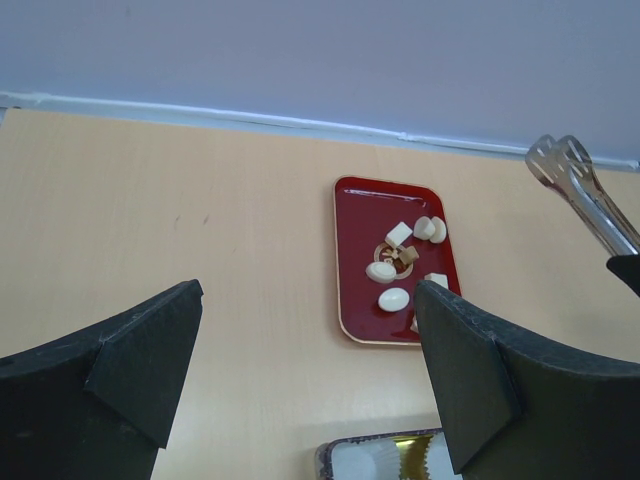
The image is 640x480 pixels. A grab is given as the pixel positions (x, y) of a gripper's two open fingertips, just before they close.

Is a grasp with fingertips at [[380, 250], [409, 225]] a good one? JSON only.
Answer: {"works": true}

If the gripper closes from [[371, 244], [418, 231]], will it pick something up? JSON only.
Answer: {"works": false, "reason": "blocked"}

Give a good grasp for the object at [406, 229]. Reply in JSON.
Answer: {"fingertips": [[381, 255], [400, 219]]}

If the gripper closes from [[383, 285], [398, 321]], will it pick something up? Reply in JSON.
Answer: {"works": true}

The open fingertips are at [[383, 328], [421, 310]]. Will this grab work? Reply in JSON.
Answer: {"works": false, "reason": "misses"}

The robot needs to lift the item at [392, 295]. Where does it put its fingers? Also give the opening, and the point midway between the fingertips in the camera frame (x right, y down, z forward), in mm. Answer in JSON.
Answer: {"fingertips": [[382, 285], [398, 320]], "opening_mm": 48, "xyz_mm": [84, 71, 483]}

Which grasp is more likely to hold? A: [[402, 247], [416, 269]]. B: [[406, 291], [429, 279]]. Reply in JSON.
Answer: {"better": "A", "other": "misses"}

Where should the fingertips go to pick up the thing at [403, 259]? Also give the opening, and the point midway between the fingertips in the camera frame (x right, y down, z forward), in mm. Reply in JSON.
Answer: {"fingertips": [[389, 266], [420, 254]], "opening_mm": 53, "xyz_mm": [110, 19, 520]}

